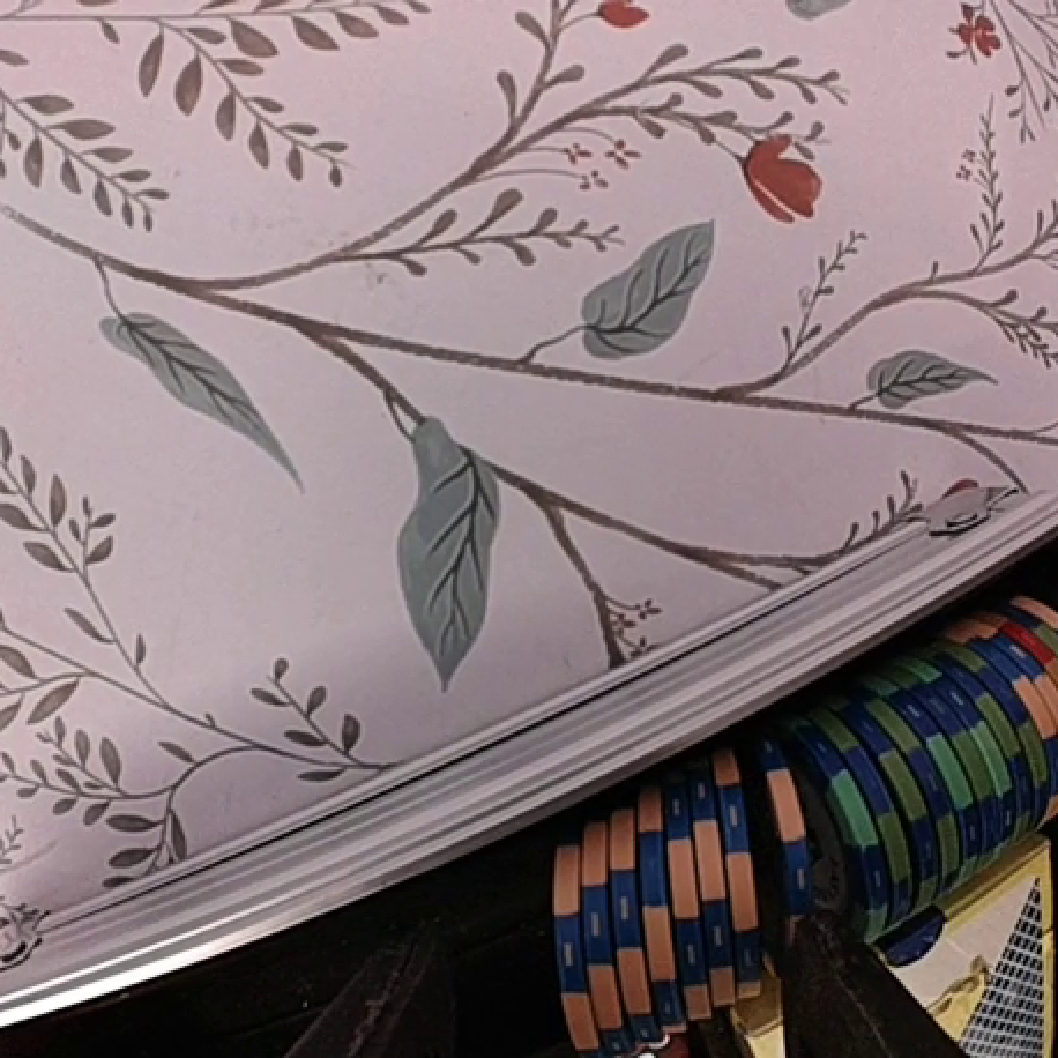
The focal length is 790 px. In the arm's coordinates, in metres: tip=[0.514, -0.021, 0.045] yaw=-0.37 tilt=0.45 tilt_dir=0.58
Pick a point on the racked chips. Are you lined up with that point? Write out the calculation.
Racked chips: at (673, 892)
Going straight down, the gripper lands at: (616, 952)
Offset right in the image ~ 0.006 m
Offset up in the image ~ 0.011 m
Image right, in the arm's axes = (cos(yaw), sin(yaw)) = (cos(-0.37), sin(-0.37)) = (0.932, -0.362)
Image up, in the arm's axes = (-sin(yaw), cos(yaw)) = (0.362, 0.932)
Move = offset right * image right + offset up * image up = 0.006 * (0.932, -0.362) + 0.011 * (0.362, 0.932) = (0.010, 0.008) m
Target = tip + move = (0.514, -0.021) + (0.010, 0.008) = (0.524, -0.013) m
Distance to move = sqrt(0.010**2 + 0.008**2) = 0.013 m
Lined up (within 0.02 m)? 0.013 < 0.02, so yes
